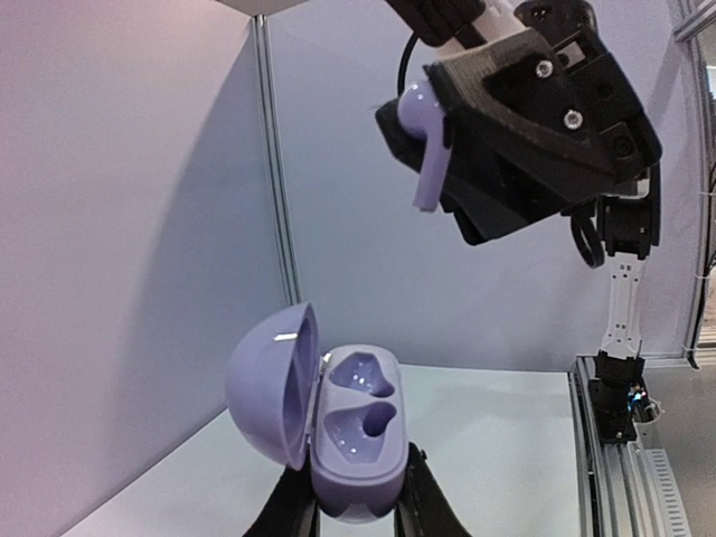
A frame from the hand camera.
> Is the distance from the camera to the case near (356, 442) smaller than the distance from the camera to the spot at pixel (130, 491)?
Yes
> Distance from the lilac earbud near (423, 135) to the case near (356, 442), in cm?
7.1 centimetres
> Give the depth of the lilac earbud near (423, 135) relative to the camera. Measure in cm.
8.7 centimetres
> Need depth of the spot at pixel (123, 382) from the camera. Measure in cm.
55.1 centimetres
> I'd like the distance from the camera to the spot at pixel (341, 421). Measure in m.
0.079 metres
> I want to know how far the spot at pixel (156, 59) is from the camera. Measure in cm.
59.5 centimetres
